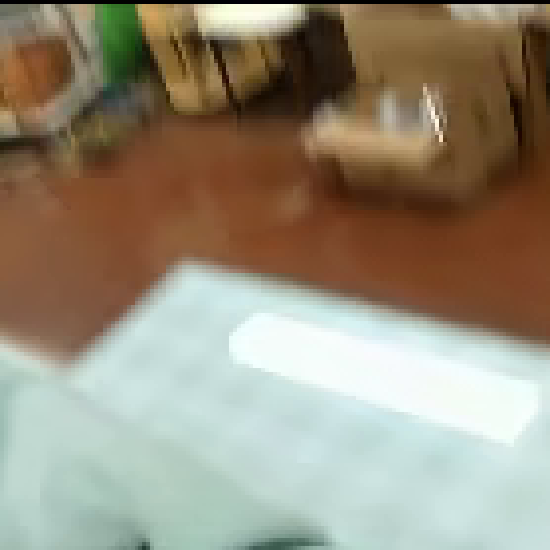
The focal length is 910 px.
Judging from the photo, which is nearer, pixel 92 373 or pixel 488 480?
pixel 488 480

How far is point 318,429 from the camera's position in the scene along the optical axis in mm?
806

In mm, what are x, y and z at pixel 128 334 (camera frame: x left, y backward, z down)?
(161, -993, 64)

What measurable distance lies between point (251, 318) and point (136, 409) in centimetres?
15.4

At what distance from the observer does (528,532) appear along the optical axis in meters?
0.67

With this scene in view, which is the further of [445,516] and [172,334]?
[172,334]

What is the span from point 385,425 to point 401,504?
0.290 ft

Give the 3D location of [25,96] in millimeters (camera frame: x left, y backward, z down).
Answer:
(621, -2278, -444)

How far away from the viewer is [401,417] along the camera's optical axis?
78.9 centimetres

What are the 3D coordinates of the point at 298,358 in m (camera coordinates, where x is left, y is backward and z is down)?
(-0.023, -0.886, 0.081)

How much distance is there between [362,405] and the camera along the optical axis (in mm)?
813

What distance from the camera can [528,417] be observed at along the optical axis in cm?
75.1

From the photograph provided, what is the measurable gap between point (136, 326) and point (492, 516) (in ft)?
1.52

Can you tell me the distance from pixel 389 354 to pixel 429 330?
4.3 centimetres

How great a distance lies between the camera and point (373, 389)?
824mm

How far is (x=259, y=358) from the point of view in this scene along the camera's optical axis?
90.2cm

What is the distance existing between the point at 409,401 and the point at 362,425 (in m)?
0.05

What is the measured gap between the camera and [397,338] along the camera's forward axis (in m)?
0.86

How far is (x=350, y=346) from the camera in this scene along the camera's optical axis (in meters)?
0.88

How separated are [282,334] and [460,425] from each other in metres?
0.22
